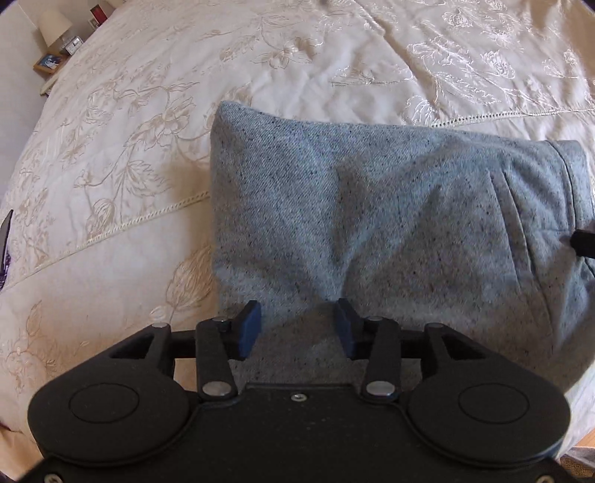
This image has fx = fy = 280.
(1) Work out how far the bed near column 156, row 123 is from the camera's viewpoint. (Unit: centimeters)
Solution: Approximately 26.8 centimeters.
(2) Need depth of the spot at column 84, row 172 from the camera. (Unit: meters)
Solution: Around 0.271 meters.
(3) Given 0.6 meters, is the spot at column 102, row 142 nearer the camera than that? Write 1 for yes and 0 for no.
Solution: 1
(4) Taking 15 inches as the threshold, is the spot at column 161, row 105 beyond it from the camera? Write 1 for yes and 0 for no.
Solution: 0
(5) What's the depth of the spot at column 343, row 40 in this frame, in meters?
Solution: The camera is 0.264 meters from the spot at column 343, row 40.
